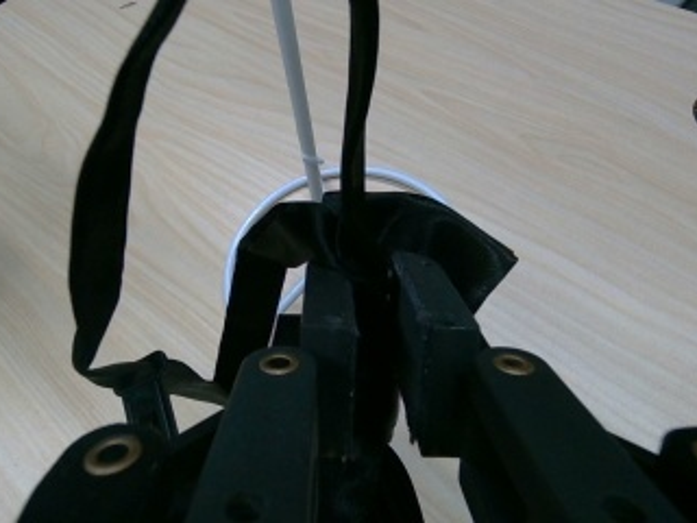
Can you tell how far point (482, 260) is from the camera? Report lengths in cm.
11.5 cm
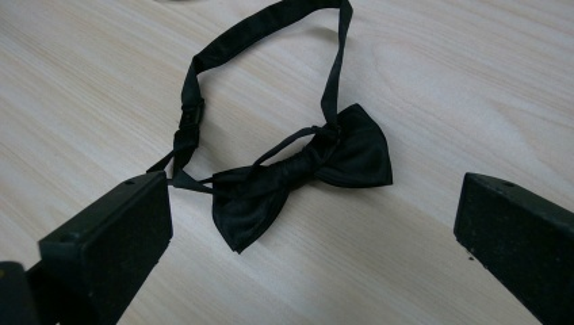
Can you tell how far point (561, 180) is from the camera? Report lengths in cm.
14.4 cm
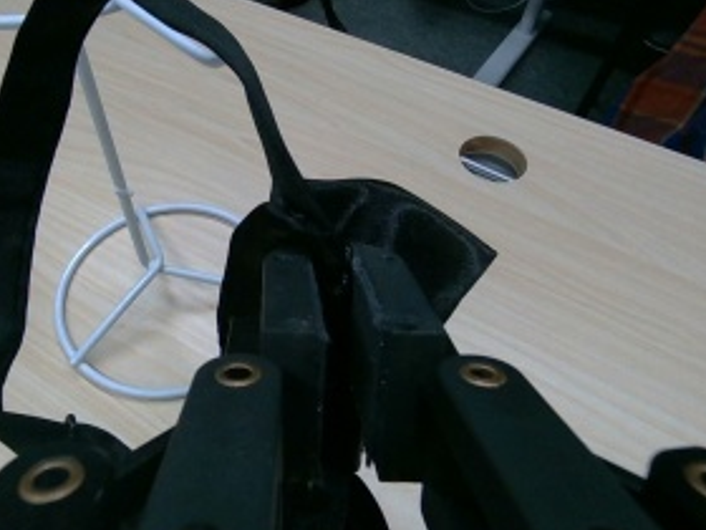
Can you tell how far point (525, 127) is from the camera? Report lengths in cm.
44.3 cm
